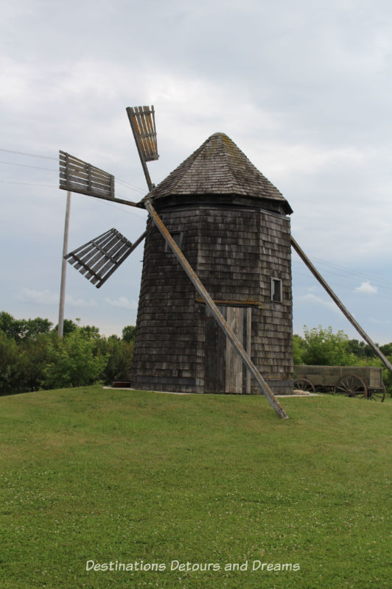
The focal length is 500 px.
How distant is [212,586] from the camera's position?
5539mm

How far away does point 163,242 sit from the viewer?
17.0 metres

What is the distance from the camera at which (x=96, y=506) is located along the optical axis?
7449 millimetres

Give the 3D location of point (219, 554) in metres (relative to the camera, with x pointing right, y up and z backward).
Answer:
(0.28, -3.16, -6.12)

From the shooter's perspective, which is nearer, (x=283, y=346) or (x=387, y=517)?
(x=387, y=517)

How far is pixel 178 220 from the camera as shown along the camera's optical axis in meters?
16.8

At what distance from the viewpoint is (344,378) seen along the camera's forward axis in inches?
808

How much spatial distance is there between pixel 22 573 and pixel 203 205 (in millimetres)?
12707

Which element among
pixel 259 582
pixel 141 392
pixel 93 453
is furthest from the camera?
pixel 141 392

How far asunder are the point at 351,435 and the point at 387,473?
2.53 metres

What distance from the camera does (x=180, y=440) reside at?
10781mm

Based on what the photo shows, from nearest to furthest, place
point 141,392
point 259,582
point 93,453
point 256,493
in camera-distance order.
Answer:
point 259,582, point 256,493, point 93,453, point 141,392

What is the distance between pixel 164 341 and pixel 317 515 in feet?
30.5

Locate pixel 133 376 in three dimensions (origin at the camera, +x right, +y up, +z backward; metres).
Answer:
(-2.11, -2.75, -16.83)

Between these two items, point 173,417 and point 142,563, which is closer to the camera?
point 142,563

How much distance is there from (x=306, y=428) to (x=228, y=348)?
14.5ft

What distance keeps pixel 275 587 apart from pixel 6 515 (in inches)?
155

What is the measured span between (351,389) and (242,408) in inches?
333

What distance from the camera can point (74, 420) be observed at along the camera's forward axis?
1246 cm

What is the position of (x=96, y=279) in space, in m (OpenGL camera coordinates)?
(-3.65, 0.55, -18.39)

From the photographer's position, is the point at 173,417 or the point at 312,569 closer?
the point at 312,569

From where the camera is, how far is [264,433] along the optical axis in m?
11.4

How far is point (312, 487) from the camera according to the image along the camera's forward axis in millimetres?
8359
